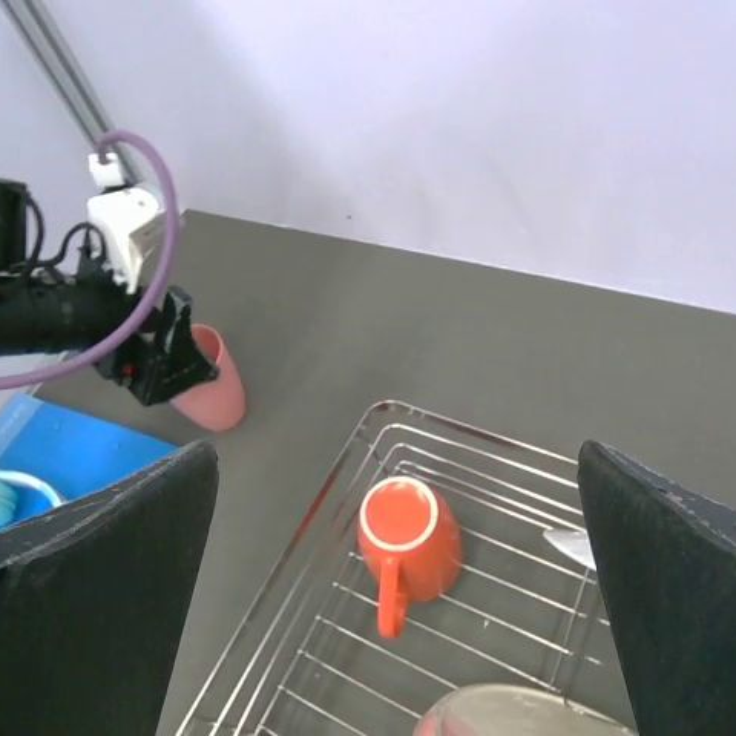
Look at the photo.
- Imagine someone sliding the orange cup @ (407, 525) over to the book. Right or left, in the image?
= left
- From this view, does the orange cup appear narrower than 10 centimetres? Return a boolean.
= true
- Does the book have to move farther from or closer to the camera to get to the orange cup?
= closer
